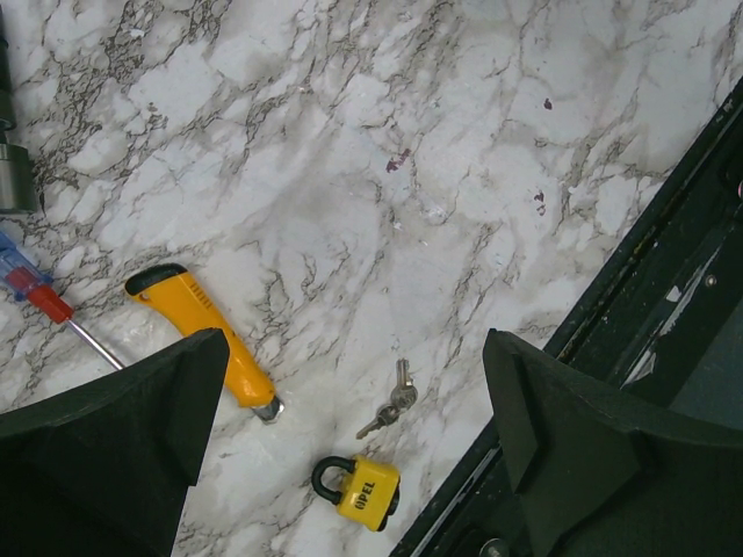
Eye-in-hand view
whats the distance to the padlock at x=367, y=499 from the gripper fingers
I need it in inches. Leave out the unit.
9.6

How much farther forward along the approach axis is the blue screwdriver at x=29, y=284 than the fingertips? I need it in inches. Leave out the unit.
3.9

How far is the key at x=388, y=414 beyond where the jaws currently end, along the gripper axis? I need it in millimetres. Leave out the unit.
76

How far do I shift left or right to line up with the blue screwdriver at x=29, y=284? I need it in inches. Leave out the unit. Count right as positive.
-8.3

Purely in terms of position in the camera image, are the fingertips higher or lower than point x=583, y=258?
lower

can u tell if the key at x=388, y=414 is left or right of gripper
right

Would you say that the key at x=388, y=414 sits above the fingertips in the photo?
no

